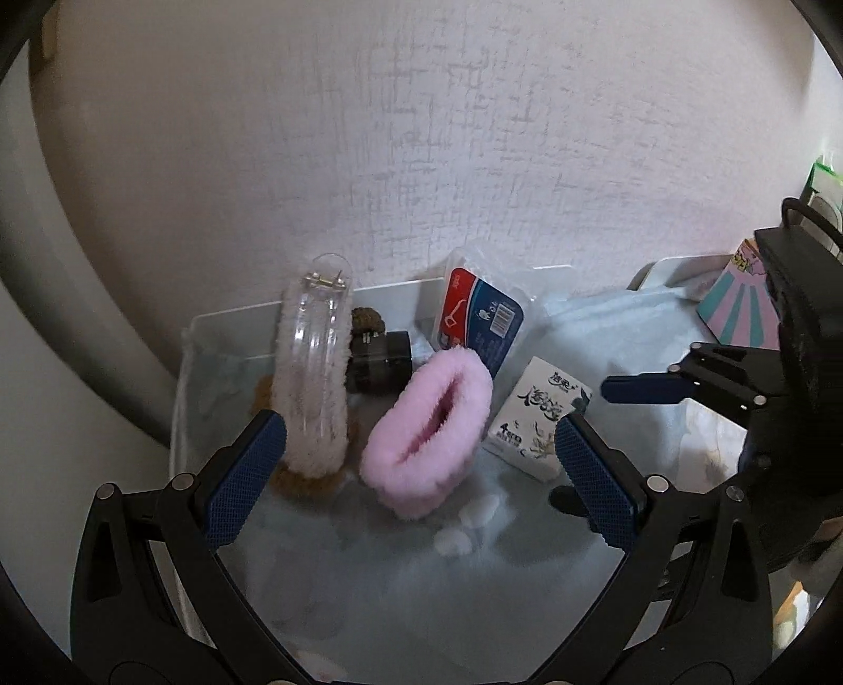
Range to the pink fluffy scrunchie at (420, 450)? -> 13.4 centimetres
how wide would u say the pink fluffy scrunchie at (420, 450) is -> 4.3 centimetres
